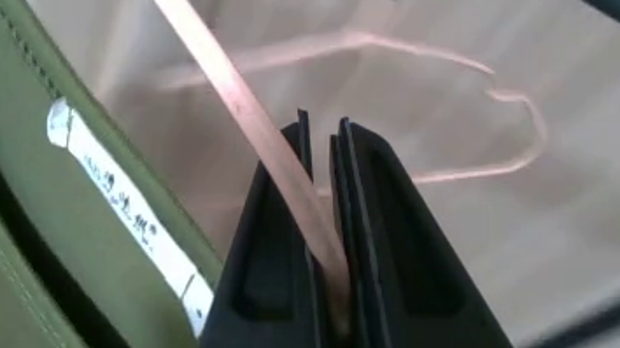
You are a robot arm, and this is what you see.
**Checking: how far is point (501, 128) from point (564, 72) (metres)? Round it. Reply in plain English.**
Just about 0.10m.

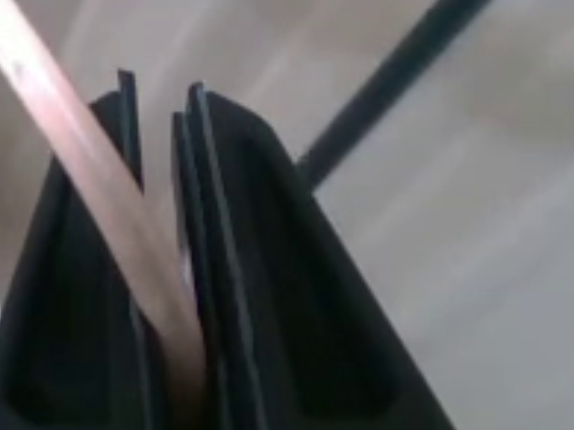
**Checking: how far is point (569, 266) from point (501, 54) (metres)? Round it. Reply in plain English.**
Just about 0.23m.

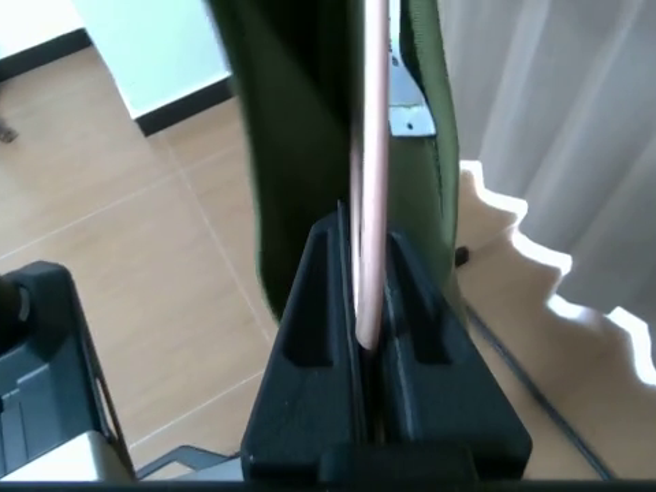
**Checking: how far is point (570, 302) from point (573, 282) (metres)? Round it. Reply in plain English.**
Just about 0.06m.

